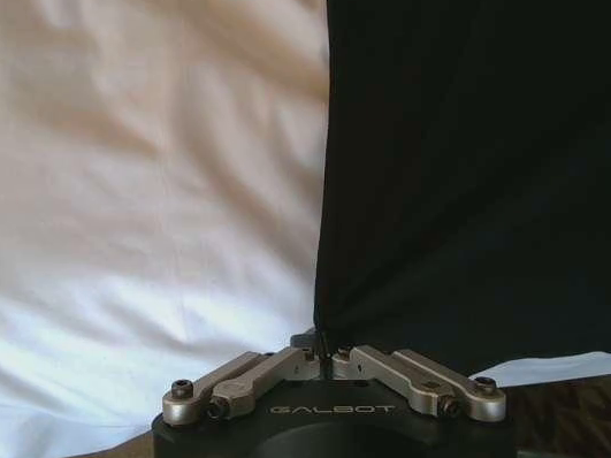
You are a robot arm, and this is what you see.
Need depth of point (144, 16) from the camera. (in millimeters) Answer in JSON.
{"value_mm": 249}

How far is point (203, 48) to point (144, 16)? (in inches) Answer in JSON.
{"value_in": 1.5}

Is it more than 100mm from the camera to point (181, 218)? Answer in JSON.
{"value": true}

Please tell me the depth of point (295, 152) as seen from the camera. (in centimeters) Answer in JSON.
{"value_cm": 24.2}

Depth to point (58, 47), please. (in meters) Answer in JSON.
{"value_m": 0.243}

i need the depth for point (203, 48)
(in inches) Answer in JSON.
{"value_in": 9.7}

